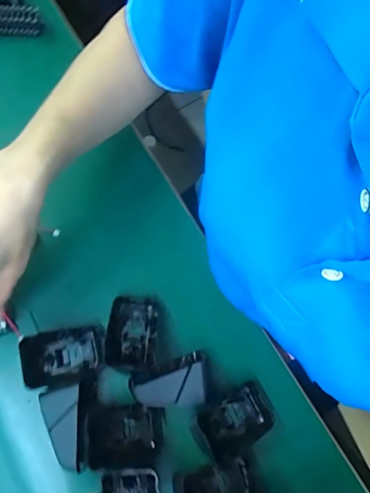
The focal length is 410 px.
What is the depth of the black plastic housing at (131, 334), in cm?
36.9
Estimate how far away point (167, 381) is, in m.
0.326
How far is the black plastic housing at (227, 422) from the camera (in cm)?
35.0
